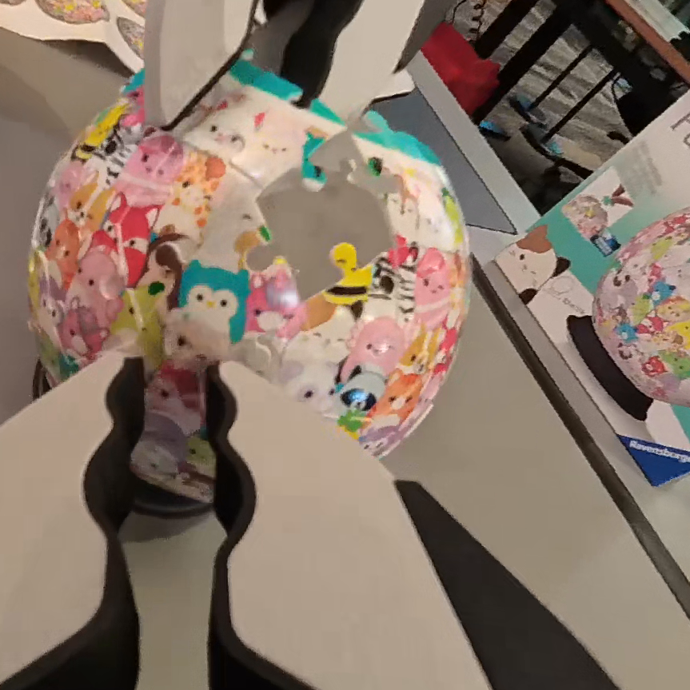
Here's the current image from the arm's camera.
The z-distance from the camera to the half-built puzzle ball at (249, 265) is 14.1 centimeters.
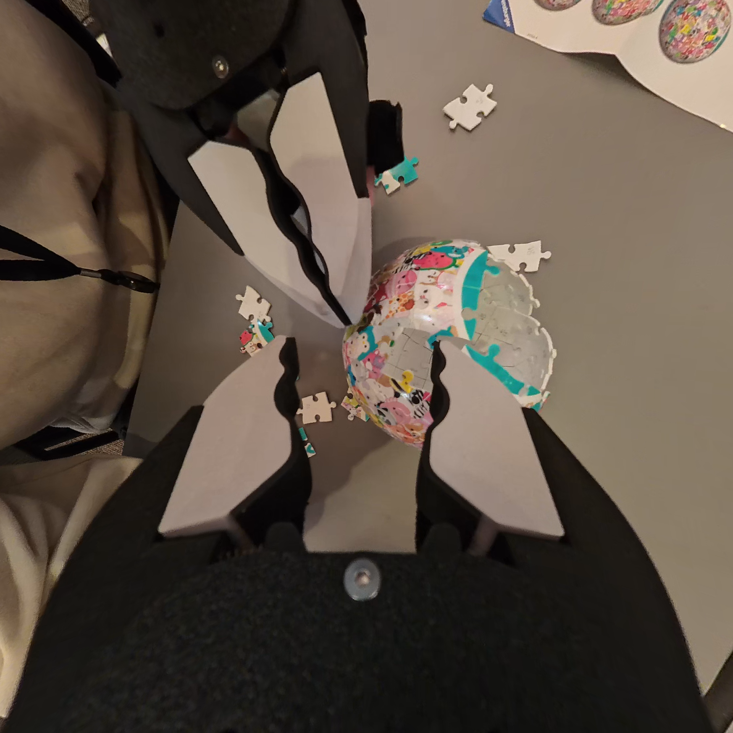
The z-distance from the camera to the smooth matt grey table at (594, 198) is 23.6 centimeters.
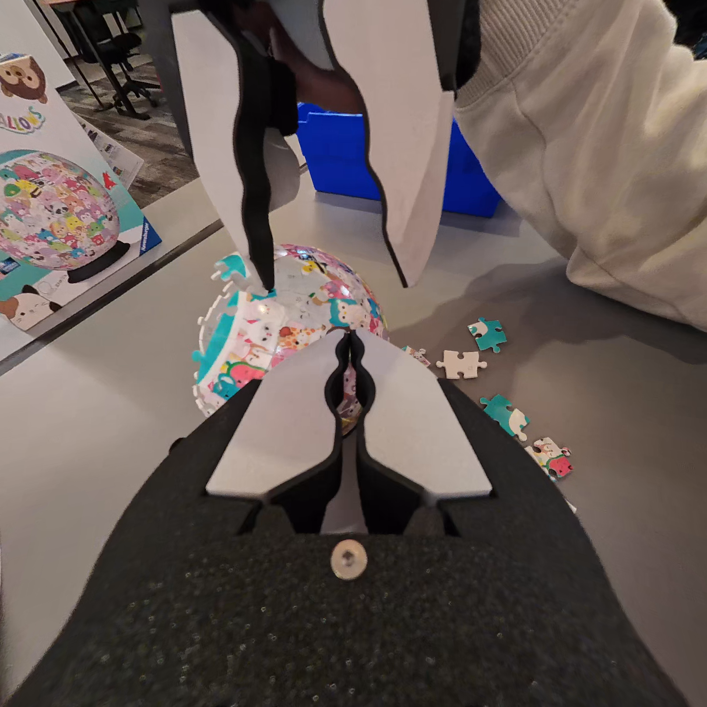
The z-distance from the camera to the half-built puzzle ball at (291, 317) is 13.7 centimeters.
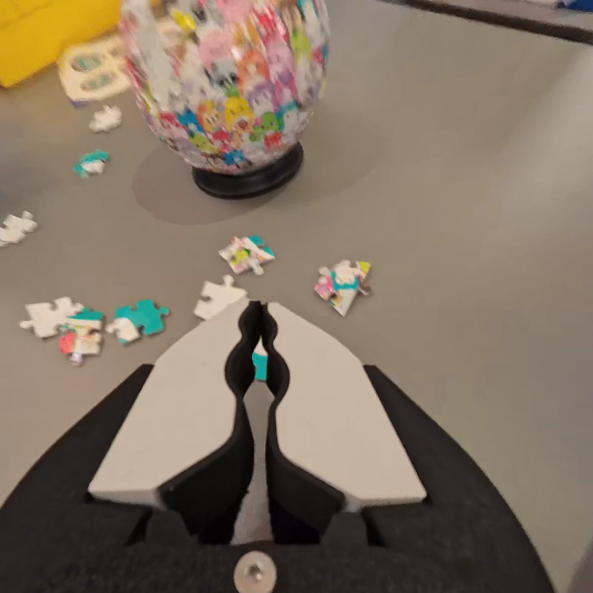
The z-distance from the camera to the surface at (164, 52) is 19.0 centimeters.
